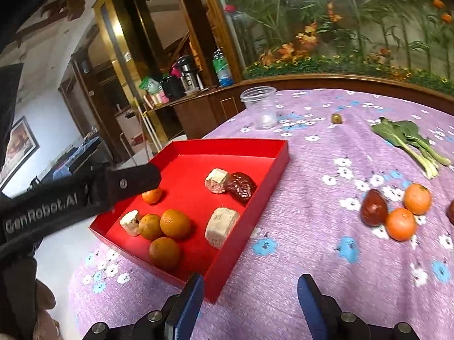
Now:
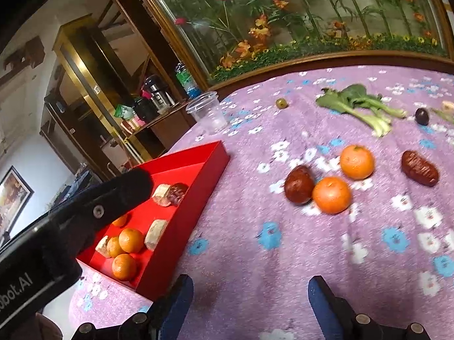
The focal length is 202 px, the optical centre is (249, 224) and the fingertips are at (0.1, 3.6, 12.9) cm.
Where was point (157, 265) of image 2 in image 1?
[224, 260]
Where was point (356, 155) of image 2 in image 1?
[422, 194]
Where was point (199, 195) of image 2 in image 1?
[265, 192]
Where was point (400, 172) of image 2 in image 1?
[445, 216]
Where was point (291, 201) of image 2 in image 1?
[363, 221]
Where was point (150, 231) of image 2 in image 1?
[215, 219]
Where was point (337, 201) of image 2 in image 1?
[408, 232]
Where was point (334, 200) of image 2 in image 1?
[406, 230]
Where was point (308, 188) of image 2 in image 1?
[383, 214]
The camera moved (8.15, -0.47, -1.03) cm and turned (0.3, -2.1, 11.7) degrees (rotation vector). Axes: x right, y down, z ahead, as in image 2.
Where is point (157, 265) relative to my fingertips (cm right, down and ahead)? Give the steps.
Same point in image 1: (224, 260)
Lens distortion: too large to triangulate
Estimated depth ~ 18.3 cm
Right of the camera ~ -9.1 cm
Down from the camera ~ 4.1 cm
From the fingertips = (right, down, depth) - fingertips = (-9.1, 4.1, 18.3) - (0.1, 3.6, 12.9) = (-9.2, 0.5, 5.4) cm
Between the fingers? no
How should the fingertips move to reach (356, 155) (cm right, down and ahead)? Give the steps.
Same point in image 1: (422, 194)
Lens distortion: too large to triangulate
Estimated depth ~ 16.2 cm
Right of the camera ~ 10.0 cm
Down from the camera ~ -6.4 cm
From the fingertips = (right, down, depth) - fingertips = (10.0, -6.4, 16.2) - (0.1, 3.6, 12.9) = (9.9, -10.0, 3.3) cm
Between the fingers? no
